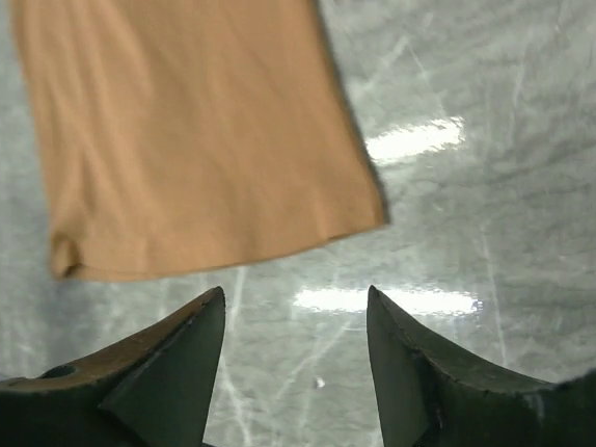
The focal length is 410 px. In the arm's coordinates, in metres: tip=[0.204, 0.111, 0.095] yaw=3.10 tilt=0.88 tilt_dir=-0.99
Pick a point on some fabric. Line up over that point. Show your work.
Fabric: pixel (201, 148)
Spot straight below the gripper: (397, 254)
Error right in the picture: about -0.152 m
Error up in the picture: about 0.060 m
Picture right, in the arm's axes = (cos(yaw), sin(yaw)) = (cos(3.10), sin(3.10)) = (-0.999, 0.042)
Picture up, in the arm's axes = (-sin(yaw), cos(yaw)) = (-0.042, -0.999)
Move = error right * picture right + error up * picture up = -0.152 * (-0.999, 0.042) + 0.060 * (-0.042, -0.999) = (0.149, -0.066) m
Target = tip + move = (0.204, 0.111) + (0.149, -0.066) = (0.353, 0.045) m
Distance to move = sqrt(0.149^2 + (-0.066)^2) = 0.163 m
Lined up already (within 0.02 m)? 0.163 >= 0.02, so no
